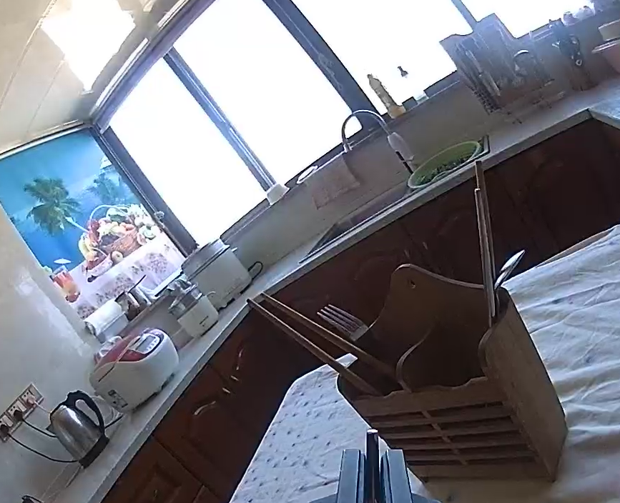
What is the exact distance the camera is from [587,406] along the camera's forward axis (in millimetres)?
306

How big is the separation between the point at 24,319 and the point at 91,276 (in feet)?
1.731

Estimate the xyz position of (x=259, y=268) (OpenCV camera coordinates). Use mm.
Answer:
(-264, 83, 2295)

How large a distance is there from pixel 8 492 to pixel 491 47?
2.333 metres

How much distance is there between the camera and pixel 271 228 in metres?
2.272

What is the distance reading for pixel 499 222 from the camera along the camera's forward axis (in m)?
1.301

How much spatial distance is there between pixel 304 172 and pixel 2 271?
5.018 ft

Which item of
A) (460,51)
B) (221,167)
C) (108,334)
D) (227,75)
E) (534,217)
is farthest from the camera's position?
(221,167)

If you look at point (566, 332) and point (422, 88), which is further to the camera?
point (422, 88)

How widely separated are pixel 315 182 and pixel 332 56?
0.640m

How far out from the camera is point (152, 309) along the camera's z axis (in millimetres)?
2057

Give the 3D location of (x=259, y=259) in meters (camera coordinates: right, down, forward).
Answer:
(-0.266, 0.036, 2.350)

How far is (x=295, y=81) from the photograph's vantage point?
6.995 feet

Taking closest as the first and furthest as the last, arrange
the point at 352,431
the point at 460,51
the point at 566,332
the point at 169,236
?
the point at 566,332 < the point at 352,431 < the point at 460,51 < the point at 169,236

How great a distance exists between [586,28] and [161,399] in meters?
2.040

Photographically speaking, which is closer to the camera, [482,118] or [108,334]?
[482,118]

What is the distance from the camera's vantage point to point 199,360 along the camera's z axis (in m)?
1.442

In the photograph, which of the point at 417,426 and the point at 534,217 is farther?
the point at 534,217

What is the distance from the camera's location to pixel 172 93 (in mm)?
2365

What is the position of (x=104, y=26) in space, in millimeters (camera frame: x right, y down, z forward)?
(-1045, -1180, 1841)

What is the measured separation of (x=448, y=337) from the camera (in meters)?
0.332

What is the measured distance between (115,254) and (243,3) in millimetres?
1474

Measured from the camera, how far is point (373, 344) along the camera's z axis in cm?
38.1
